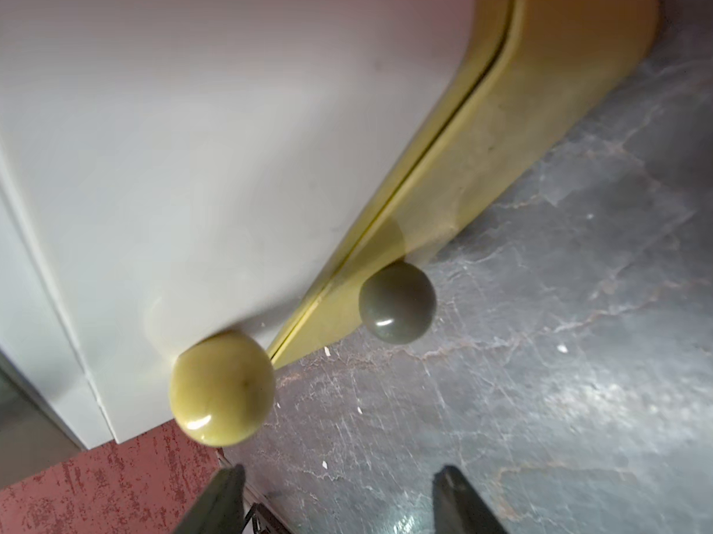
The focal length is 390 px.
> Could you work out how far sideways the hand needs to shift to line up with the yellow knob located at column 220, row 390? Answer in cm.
2.9 cm to the left.
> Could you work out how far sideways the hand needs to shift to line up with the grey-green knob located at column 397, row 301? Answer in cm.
2.2 cm to the right.
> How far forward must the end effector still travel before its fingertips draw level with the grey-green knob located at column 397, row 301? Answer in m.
Around 0.054 m.
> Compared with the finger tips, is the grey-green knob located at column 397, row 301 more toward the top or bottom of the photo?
Top.
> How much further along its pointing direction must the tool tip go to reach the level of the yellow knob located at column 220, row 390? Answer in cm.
Around 1.4 cm.
